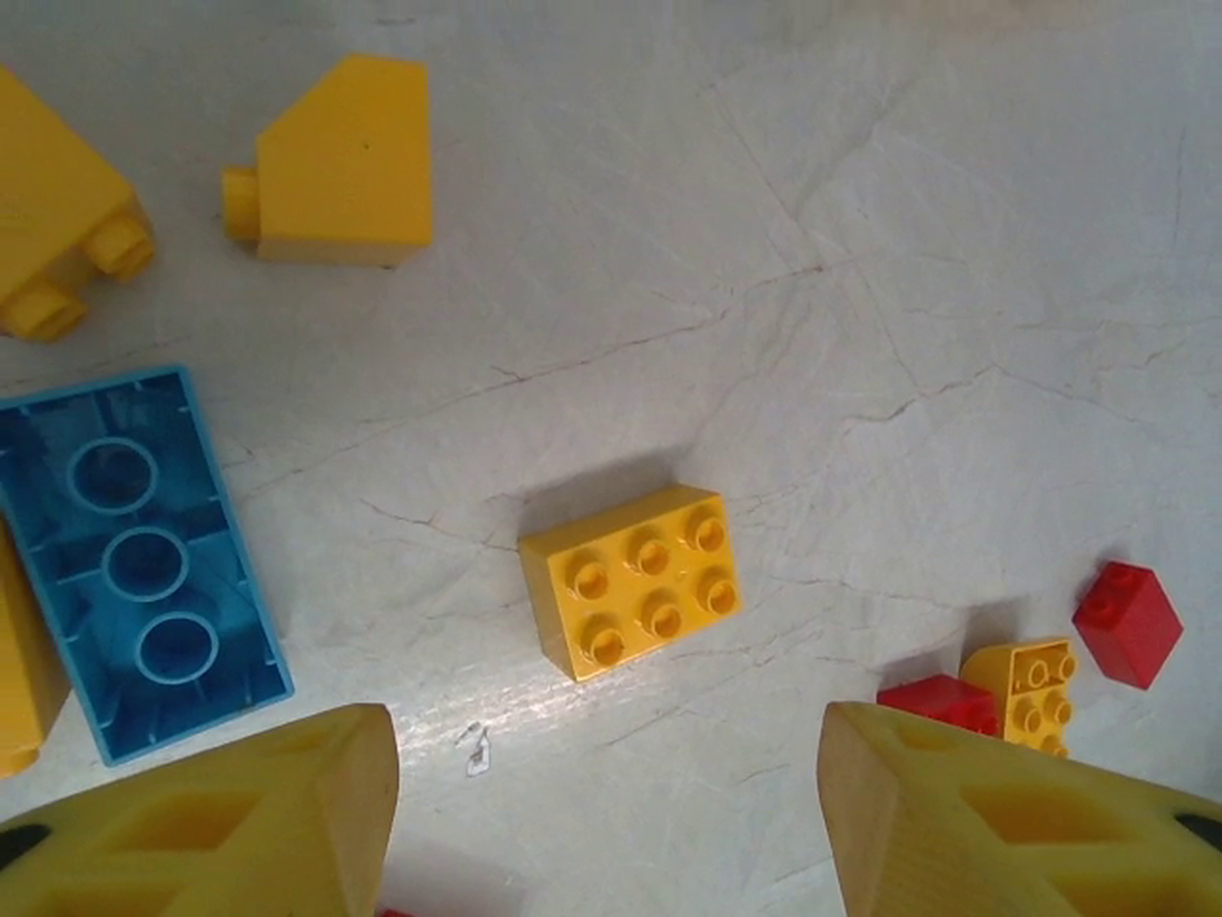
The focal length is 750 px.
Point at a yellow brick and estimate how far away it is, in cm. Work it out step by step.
Position in the image: (634, 577)
Edges: (535, 615), (730, 547)
Size in pixels = sqrt((730 - 535)^2 + (615 - 547)^2) = 207 px
Actual size ≈ 5.0 cm
Distance from the camera = focal length * actual size / size in pixels = 750 * 5.0 / 207 = 18.1 cm
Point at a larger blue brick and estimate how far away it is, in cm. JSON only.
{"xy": [117, 501], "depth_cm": 12.6}
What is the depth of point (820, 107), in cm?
20.9
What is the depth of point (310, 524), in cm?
16.0
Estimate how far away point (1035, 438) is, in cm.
26.5
